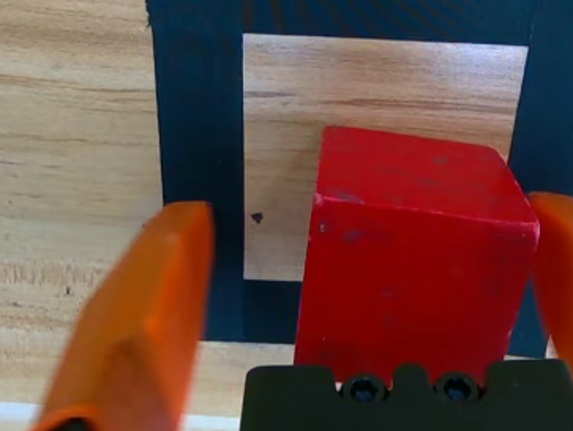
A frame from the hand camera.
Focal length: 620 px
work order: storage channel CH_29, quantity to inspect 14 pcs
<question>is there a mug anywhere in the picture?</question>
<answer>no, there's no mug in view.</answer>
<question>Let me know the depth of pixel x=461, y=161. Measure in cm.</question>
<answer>12.5 cm</answer>
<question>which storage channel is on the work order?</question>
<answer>the storage channel is CH_29.</answer>
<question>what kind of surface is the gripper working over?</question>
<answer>it's a light wood-grain surface with dark strips marking out a square.</answer>
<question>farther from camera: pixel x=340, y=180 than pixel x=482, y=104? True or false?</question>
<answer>false</answer>
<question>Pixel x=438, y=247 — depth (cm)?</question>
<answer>10.5 cm</answer>
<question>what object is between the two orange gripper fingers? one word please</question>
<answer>cube</answer>
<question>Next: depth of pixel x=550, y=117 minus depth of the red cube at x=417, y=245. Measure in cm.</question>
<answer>3.1 cm</answer>
